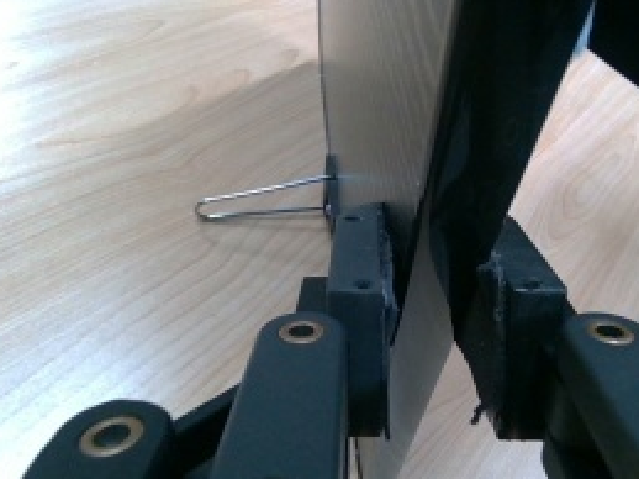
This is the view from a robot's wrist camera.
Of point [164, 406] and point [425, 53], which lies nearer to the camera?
point [425, 53]
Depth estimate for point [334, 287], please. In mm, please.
81 mm
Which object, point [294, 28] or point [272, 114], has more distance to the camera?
point [294, 28]
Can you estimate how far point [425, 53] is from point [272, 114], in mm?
277 mm
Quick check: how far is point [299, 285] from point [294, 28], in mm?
228 mm
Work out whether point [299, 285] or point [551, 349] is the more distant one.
point [299, 285]
